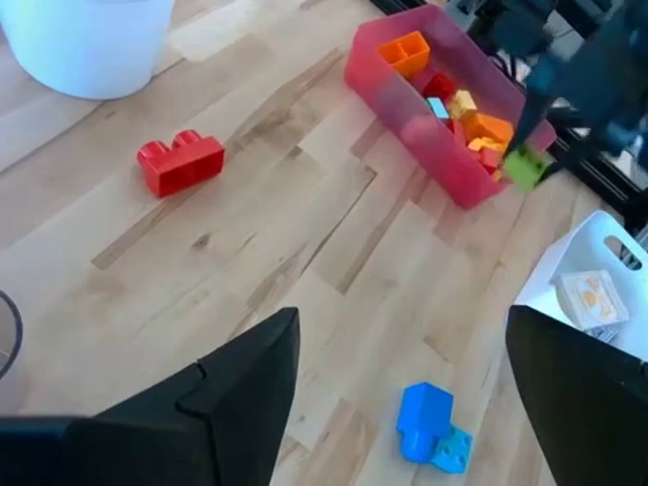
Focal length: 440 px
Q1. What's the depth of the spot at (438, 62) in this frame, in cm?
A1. 64.3 cm

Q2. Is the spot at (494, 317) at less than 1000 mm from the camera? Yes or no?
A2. yes

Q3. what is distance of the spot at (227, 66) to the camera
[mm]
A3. 484 mm

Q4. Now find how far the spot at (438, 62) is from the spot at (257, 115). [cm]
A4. 32.7 cm

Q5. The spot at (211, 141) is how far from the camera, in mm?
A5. 395 mm

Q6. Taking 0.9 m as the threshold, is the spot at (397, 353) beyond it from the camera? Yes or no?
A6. no

